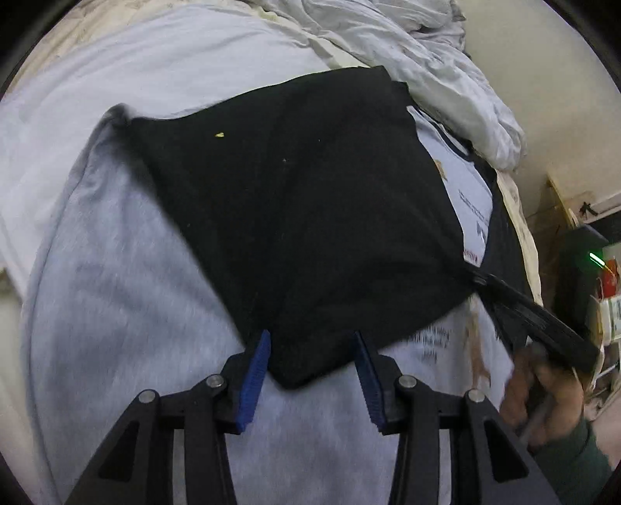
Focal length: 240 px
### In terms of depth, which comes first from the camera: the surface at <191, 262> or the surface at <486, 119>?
the surface at <191, 262>

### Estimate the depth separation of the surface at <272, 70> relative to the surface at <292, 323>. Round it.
4 cm

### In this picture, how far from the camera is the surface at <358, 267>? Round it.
14 cm

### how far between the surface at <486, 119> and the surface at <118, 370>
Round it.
62 cm

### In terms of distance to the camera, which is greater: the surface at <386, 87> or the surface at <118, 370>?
the surface at <386, 87>

